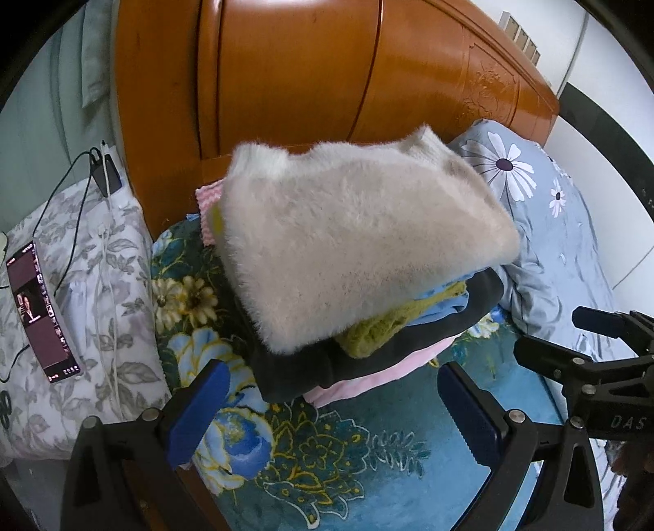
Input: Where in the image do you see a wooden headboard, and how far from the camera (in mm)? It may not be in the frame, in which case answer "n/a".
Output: (306, 74), 305 millimeters
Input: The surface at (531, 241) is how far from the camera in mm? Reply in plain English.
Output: 421 millimeters or so.
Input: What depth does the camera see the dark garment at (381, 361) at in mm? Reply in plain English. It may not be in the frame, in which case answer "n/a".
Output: About 256 millimeters.
